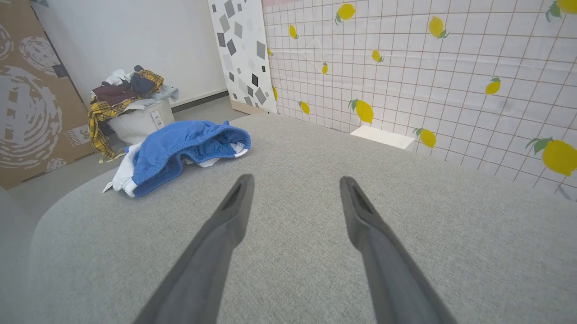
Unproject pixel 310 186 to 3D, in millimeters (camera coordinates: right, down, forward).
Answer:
(29, 33, 293)

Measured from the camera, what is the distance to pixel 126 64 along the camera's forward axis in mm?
1519

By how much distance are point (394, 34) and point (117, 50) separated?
170.0 centimetres

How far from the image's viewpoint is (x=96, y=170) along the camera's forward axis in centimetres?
121.3

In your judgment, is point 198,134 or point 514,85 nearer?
point 198,134

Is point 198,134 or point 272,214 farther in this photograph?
point 198,134

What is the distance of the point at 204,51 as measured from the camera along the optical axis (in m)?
1.817

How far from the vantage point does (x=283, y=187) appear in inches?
11.62

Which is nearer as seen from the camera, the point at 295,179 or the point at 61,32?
the point at 295,179

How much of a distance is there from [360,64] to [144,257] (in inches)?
34.54

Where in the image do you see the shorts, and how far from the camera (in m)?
(180, 151), 0.326 m

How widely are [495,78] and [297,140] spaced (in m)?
0.596

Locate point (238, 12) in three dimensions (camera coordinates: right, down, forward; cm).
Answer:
(-27.0, -79.9, 119.0)

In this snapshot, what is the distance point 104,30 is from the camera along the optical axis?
54.13 inches

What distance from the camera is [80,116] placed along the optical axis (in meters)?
1.255

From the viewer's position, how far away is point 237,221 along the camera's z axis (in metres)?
0.089

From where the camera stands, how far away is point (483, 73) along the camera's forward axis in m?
0.598

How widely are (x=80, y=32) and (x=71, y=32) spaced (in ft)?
0.145
